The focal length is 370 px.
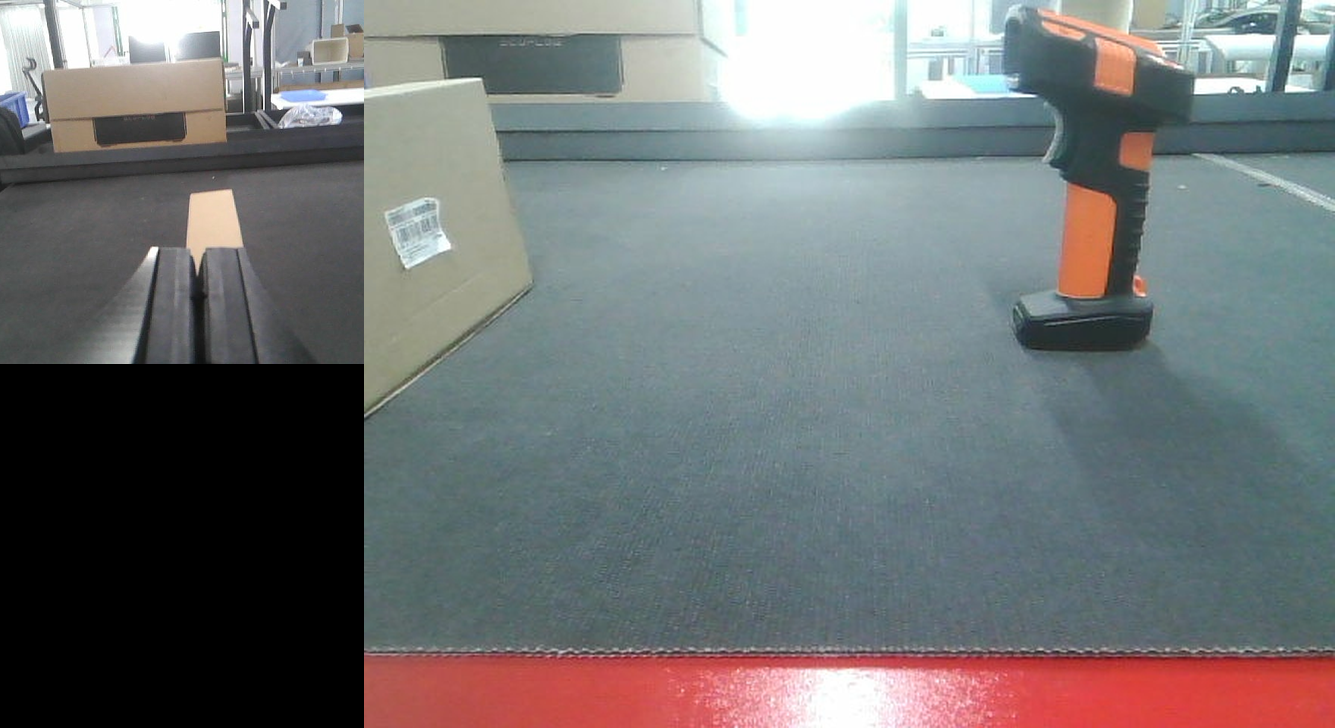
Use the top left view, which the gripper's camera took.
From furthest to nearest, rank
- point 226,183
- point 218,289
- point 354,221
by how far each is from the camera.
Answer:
point 226,183, point 354,221, point 218,289

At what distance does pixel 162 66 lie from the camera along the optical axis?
94.5 centimetres

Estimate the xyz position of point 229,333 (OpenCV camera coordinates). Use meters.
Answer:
(0.010, 0.031, 0.078)

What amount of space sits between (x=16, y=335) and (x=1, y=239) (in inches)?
12.03

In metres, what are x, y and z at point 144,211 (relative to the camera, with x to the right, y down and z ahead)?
(-0.078, 0.061, 0.792)

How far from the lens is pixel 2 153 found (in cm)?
119.6

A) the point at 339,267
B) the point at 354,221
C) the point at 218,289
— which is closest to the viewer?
the point at 218,289

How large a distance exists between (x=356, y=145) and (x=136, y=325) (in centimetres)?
100.7

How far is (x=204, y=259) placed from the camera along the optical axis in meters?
0.103

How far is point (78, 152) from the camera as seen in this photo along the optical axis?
988 mm

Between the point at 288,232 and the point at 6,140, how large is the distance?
3.126ft

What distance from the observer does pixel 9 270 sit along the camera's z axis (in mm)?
629

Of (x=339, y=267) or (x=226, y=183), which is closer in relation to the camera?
(x=339, y=267)

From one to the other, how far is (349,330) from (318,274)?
0.109 m

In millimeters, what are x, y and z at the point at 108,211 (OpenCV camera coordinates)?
(-157, 62, 815)

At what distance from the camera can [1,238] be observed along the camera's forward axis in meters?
0.741

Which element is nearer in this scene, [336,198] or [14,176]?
[336,198]

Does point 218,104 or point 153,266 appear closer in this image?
point 153,266

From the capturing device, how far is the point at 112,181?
3.257 ft

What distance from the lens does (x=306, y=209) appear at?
73.1 centimetres

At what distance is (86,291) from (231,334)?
0.512 metres

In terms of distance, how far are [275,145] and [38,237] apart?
60.6cm

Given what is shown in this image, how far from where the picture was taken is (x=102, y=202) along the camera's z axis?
2.843 ft
